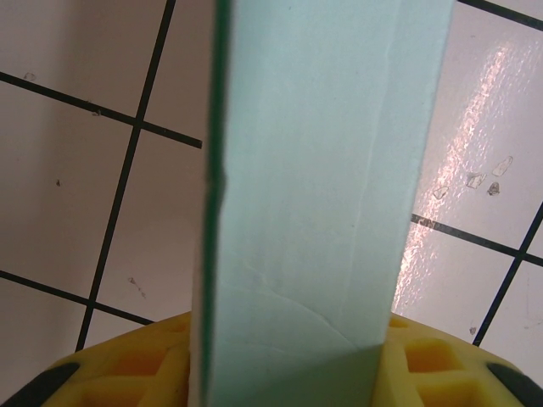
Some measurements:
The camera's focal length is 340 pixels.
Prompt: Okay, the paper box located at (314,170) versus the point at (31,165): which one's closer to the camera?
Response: The paper box located at (314,170)

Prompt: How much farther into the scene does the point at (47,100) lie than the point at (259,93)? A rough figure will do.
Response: Approximately 0.10 m

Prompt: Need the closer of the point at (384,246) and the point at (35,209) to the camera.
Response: The point at (384,246)

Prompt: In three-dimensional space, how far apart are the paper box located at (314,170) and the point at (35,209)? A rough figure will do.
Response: Approximately 0.17 m

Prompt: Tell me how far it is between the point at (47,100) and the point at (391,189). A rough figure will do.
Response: Approximately 0.17 m

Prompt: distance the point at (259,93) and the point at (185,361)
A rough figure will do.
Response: Approximately 0.05 m

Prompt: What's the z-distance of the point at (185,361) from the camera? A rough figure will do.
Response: Approximately 0.07 m

